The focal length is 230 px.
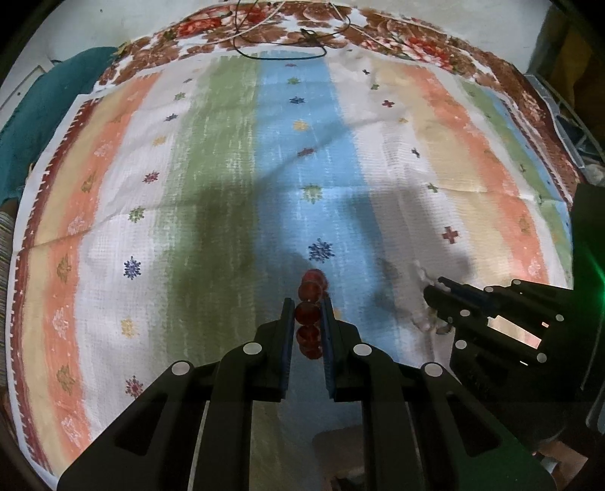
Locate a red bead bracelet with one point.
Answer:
(310, 313)

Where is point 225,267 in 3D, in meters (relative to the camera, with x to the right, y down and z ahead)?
(-0.070, 0.016, 0.193)

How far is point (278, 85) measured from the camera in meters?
0.297

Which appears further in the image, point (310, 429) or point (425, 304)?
point (425, 304)

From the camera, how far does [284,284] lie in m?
0.193

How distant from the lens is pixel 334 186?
0.748 feet

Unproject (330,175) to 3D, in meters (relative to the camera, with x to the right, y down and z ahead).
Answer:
(0.025, -0.077, 0.232)

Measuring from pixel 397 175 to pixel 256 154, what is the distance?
0.160 metres

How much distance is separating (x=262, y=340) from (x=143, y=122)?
0.377 metres

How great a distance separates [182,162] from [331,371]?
26.5 cm

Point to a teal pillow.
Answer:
(45, 98)

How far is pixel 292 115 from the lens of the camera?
27.0 cm

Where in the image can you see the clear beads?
(423, 321)

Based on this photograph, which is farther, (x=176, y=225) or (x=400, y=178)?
(x=400, y=178)

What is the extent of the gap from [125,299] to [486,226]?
40.9 cm

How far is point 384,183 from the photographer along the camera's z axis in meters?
0.235

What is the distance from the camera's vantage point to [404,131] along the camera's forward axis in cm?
26.8

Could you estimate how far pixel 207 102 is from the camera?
0.275 m

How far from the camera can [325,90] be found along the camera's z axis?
299 millimetres
